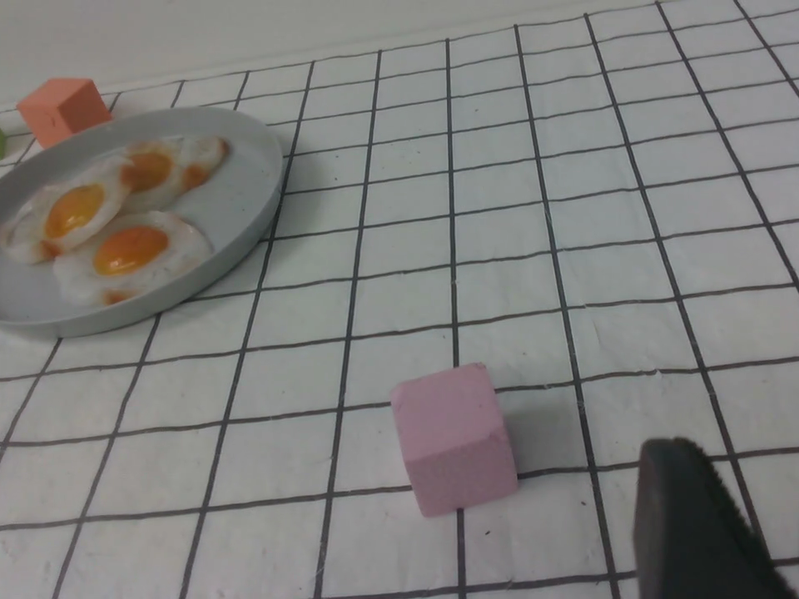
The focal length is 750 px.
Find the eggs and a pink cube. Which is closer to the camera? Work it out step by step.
Eggs: at (101, 225), depth ≈ 40.2 cm
Pink cube: at (454, 436), depth ≈ 24.3 cm
Depths: 24.3 < 40.2
Answer: pink cube
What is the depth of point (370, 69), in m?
0.52
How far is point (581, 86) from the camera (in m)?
0.45
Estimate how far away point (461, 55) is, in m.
0.51
